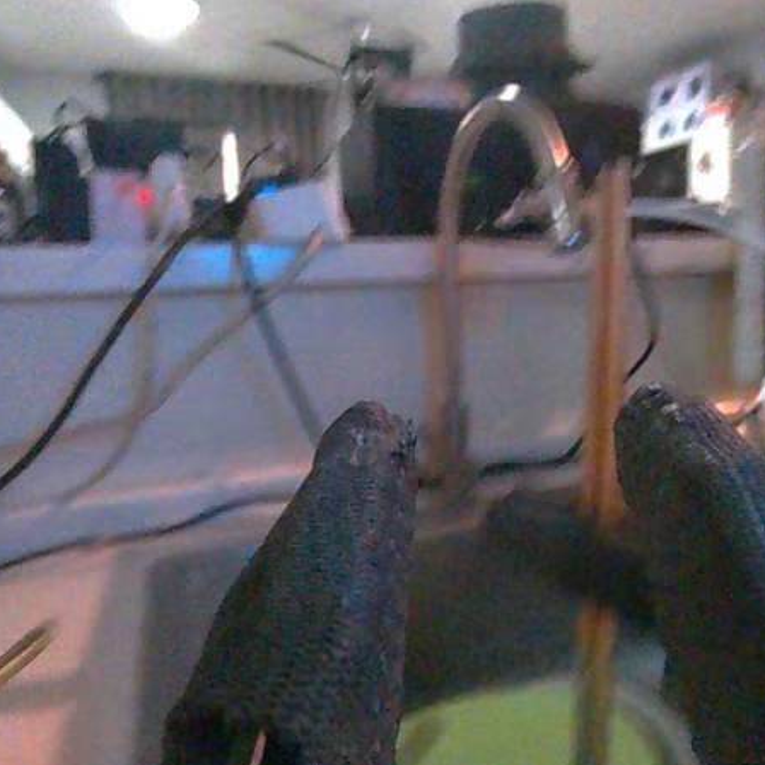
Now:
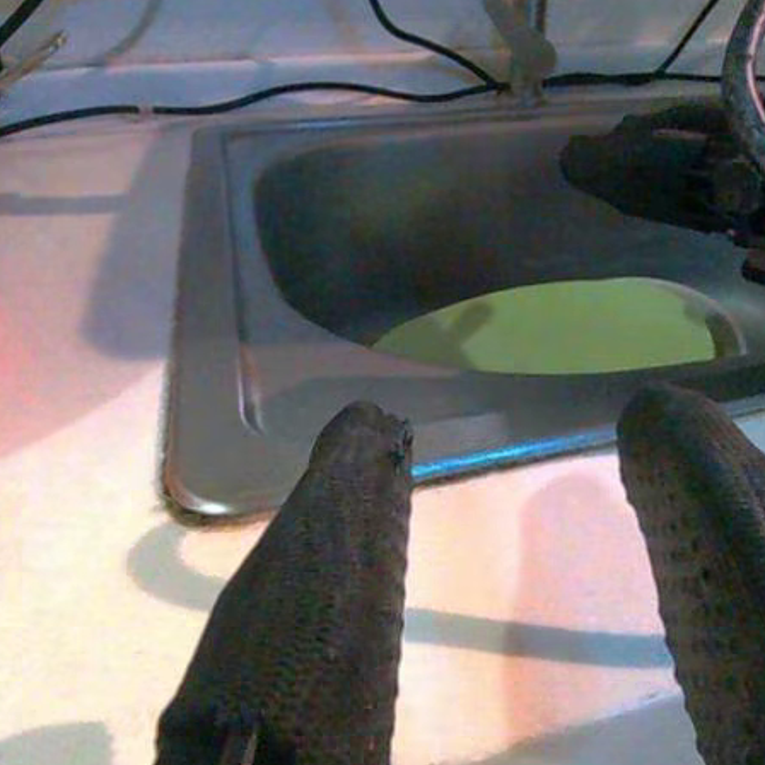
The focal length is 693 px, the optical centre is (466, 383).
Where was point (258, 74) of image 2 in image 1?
[213, 492]
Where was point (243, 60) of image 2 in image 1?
[201, 479]
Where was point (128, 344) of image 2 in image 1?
out of view
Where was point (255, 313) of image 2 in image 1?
out of view
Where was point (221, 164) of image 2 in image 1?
[174, 609]
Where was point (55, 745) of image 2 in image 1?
out of view
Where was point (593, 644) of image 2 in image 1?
out of view
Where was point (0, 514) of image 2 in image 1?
out of view
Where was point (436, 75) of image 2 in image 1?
hidden
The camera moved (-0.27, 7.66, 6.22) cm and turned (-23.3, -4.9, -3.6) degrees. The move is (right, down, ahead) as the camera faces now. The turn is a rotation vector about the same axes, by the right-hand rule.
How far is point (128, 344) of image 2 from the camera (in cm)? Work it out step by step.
Same point in image 1: out of view, so can't triangulate
Depth by eye: about 23.5 cm
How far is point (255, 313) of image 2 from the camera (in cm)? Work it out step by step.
Same point in image 1: out of view, so can't triangulate
Depth by eye: about 25.3 cm
